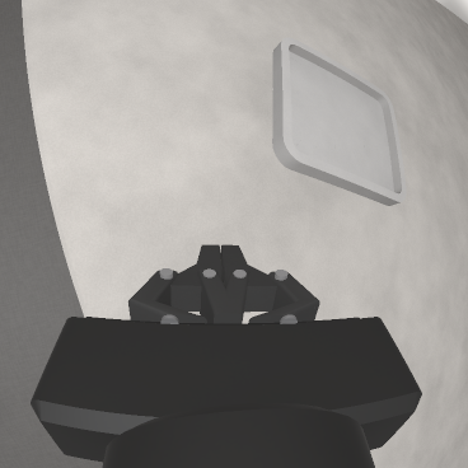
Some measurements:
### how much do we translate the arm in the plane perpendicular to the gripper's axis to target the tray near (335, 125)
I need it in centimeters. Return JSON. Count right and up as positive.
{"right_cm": 7.9, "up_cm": 4.6}

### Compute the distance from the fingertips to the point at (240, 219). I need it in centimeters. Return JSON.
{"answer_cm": 2.5}

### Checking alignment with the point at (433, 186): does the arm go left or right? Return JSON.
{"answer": "right"}

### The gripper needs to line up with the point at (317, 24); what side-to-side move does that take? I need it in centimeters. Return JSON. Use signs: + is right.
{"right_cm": 8.9}

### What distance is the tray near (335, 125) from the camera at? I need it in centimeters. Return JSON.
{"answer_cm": 19.0}

